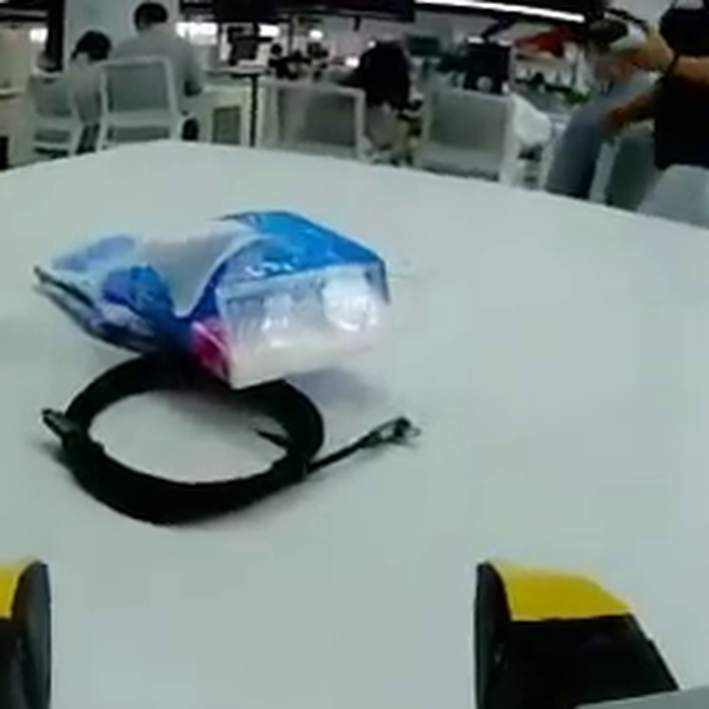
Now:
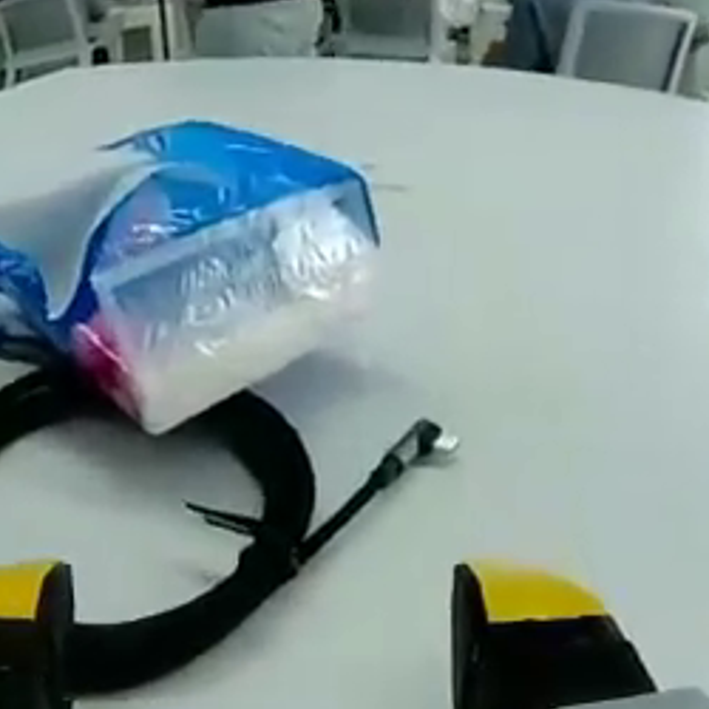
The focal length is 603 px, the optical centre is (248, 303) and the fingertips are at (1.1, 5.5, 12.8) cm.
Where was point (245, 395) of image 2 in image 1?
[282, 382]
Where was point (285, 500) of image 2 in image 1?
[302, 437]
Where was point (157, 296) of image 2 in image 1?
[249, 309]
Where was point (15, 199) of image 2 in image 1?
[157, 241]
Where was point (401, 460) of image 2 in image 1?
[381, 436]
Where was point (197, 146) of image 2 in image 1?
[283, 227]
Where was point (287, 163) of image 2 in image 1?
[337, 246]
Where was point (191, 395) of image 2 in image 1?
[258, 367]
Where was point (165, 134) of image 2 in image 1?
[262, 216]
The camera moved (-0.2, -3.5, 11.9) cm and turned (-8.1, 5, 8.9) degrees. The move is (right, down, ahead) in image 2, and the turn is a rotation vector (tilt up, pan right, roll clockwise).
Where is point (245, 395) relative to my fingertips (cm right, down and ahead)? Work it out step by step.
Same point in image 1: (282, 382)
Lens distortion: small
With the camera's turn undone = (282, 382) rotated by (8.1, -5, -8.9) degrees = (235, 294)
Shift in y = 294 - 395 = -101 px
Pixels from centre = 294 - 303 = -9 px
Depth = (focal length * move down - pixels from centre * move ahead) / shift = (603 * (-3.5) - (-9) * 11.9) / (-101) = (-2110.5 - (-107.1)) / (-101) = -2003.4 / (-101) = 19.8 cm
Right of the camera = (x - centre x) * depth / focal length = (245 - 248) * 19.8 / 603 = -0.1 cm
Down from the camera = (y - centre y) * depth / focal length = (395 - 303) * 19.8 / 603 = 3.0 cm
Offset = (right, down, depth) - fingertips = (-0.1, 3.0, 19.8) - (1.1, 5.5, 12.8) = (-1.2, -2.5, 7.0) cm
Would closing now pinch that exact spot? no
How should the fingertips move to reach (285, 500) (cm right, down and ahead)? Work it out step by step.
Same point in image 1: (302, 437)
Lens distortion: small
With the camera's turn undone = (302, 437) rotated by (8.1, -5, -8.9) degrees = (262, 344)
Shift in y = 344 - 500 = -156 px
Pixels from centre = 344 - 303 = 41 px
Depth = (focal length * move down - pixels from centre * move ahead) / shift = (603 * (-3.5) - 41 * 11.9) / (-156) = (-2110.5 - 487.9) / (-156) = -2598.4 / (-156) = 16.7 cm
Right of the camera ≈ 1.0 cm
Down from the camera ≈ 5.7 cm
Offset = (right, down, depth) - fingertips = (1.0, 5.7, 16.7) - (1.1, 5.5, 12.8) = (-0.1, 0.2, 3.9) cm
Would closing now pinch that exact spot? no
